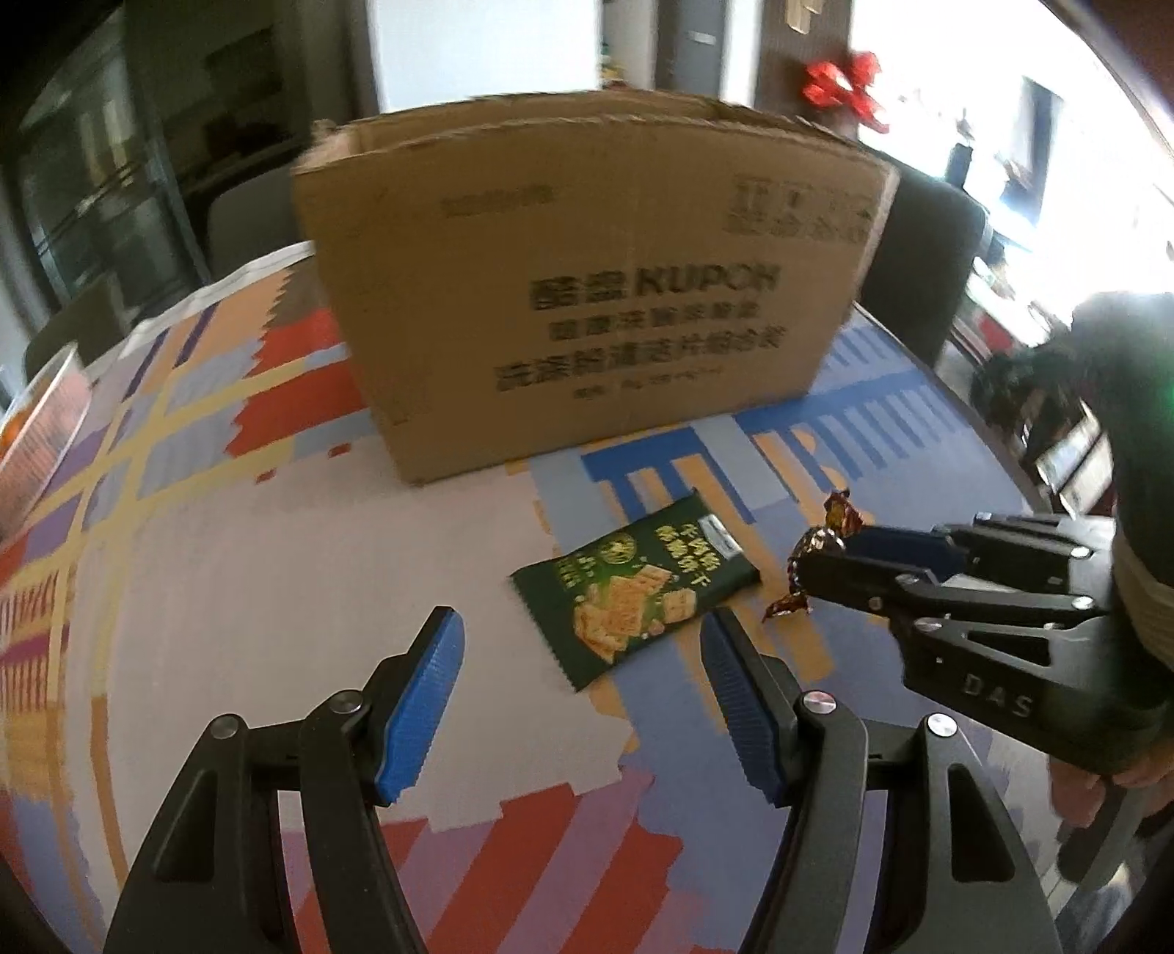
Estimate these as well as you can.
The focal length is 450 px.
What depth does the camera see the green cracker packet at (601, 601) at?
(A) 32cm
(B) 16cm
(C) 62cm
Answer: (B)
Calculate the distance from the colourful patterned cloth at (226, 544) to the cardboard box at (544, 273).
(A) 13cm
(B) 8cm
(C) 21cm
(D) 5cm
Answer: (C)
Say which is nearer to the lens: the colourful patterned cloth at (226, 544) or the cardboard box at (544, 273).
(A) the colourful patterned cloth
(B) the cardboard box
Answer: (B)
